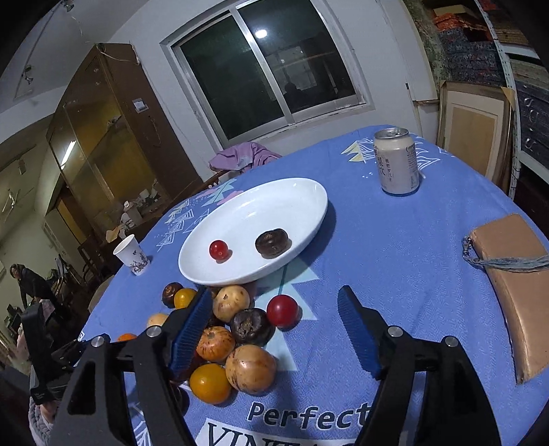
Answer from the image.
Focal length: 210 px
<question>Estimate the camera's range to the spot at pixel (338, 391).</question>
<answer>Somewhere near 11.7 cm.</answer>
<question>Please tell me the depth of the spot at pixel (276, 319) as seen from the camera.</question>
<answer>18.0 cm, roughly.</answer>
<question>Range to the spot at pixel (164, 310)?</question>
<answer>It's about 28.6 cm away.</answer>
